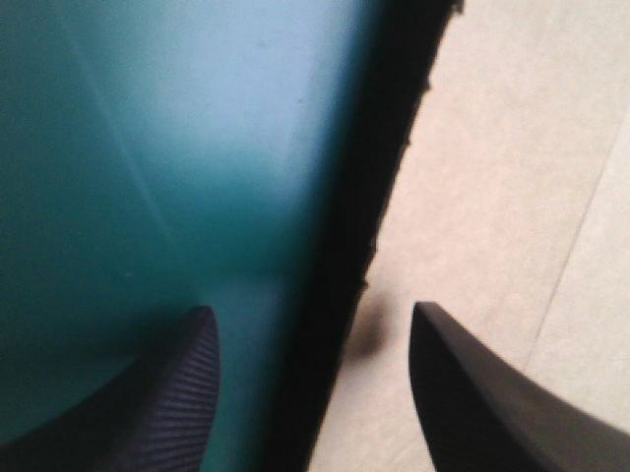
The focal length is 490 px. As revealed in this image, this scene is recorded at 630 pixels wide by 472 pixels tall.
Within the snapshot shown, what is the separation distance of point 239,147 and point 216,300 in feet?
0.138

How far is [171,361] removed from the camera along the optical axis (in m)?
0.089

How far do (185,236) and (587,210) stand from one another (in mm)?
141

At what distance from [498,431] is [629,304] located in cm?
17.5

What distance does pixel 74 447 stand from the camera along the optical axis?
63mm

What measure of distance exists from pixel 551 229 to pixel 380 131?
7.9 centimetres

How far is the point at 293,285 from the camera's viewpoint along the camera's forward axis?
13.9cm

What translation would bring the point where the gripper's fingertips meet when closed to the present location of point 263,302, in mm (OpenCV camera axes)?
(-15, -6, 17)

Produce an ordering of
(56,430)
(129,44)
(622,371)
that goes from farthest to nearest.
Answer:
(622,371) → (129,44) → (56,430)

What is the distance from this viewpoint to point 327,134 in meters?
0.130

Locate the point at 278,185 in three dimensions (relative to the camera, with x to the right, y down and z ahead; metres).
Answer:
(-0.009, -0.007, 0.131)

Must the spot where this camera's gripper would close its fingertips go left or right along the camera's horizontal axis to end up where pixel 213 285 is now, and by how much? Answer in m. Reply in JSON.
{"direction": "left", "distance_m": 0.028}

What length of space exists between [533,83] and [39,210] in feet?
0.440

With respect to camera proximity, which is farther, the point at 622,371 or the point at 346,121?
the point at 622,371

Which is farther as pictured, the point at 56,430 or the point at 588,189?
the point at 588,189

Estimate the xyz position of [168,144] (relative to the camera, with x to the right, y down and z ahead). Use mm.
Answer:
(-34, -16, 116)

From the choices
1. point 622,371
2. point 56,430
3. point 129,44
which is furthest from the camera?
point 622,371

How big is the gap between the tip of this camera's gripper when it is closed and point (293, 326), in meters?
0.024

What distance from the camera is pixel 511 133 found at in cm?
14.4

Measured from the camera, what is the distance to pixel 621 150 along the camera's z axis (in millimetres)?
173

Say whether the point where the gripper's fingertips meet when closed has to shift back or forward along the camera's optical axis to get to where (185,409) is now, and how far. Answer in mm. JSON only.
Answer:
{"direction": "back", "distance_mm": 28}

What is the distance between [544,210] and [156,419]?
138 millimetres

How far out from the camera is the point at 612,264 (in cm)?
19.6

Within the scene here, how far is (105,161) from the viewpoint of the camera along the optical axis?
0.111 metres

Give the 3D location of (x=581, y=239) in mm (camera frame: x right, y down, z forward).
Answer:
(101, 10, 183)

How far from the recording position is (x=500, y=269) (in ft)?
0.529
